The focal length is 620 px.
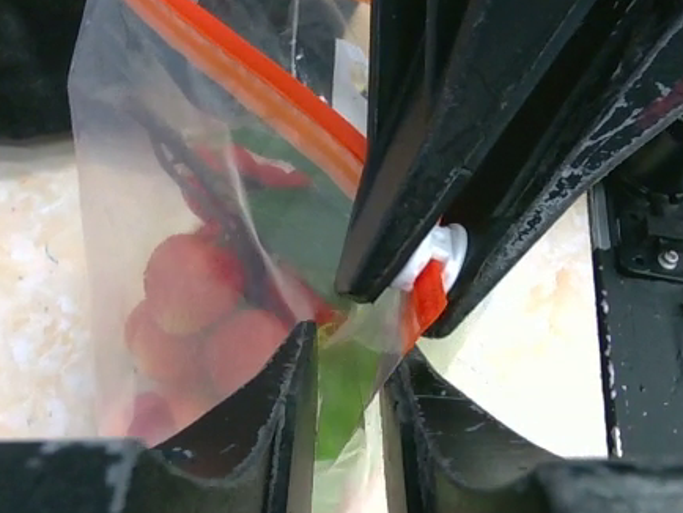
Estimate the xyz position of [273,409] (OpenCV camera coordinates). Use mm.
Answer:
(-10, 23, 93)

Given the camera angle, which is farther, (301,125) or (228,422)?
(301,125)

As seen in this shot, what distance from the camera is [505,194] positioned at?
100mm

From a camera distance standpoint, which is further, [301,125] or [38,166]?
[38,166]

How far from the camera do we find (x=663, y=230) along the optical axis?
447mm

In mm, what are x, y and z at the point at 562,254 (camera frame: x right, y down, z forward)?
(158, -2, 438)

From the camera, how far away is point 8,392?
0.339 m

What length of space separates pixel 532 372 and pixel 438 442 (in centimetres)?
32.8

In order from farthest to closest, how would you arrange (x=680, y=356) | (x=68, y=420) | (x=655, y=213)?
(x=655, y=213) > (x=680, y=356) > (x=68, y=420)

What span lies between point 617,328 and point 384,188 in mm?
355

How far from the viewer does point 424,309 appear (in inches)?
4.16

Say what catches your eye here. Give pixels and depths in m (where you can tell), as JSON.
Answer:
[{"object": "orange-red zipper", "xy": [236, 55], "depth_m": 0.133}, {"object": "bag", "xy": [134, 164]}]

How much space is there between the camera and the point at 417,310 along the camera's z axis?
10.6 centimetres

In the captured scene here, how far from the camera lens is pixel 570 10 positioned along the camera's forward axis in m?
0.080

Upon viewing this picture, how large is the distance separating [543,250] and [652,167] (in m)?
0.103

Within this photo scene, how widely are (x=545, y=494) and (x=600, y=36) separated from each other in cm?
7.4

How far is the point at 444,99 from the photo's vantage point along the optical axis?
0.090 m

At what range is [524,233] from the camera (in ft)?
0.325
